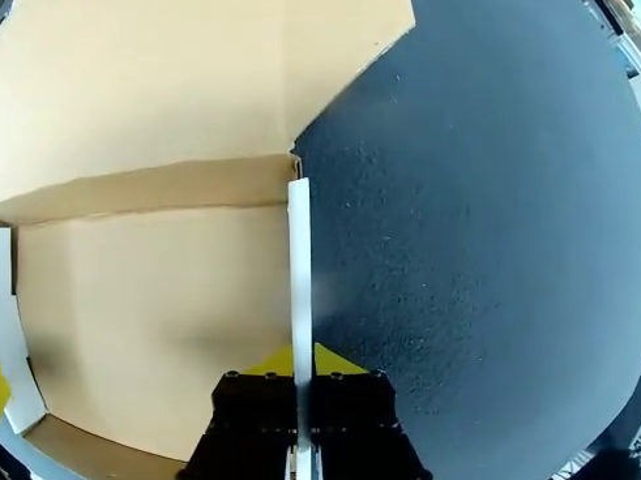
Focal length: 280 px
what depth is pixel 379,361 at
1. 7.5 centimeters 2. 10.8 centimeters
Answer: 2. 10.8 centimeters
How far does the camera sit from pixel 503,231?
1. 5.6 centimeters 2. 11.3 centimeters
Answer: 2. 11.3 centimeters
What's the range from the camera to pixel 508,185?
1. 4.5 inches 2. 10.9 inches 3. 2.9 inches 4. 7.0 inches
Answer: 1. 4.5 inches
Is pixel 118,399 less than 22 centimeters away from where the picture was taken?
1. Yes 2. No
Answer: 1. Yes
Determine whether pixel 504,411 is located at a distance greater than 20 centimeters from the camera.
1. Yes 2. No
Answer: 2. No
